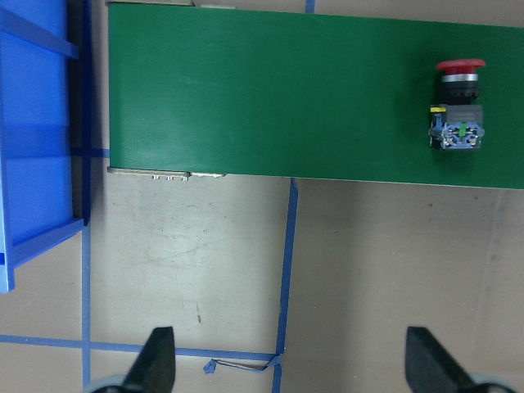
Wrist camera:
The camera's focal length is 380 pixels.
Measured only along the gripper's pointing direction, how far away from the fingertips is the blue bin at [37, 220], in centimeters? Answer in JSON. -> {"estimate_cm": 20.5}
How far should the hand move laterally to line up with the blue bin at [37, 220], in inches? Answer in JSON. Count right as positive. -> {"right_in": -9.1}
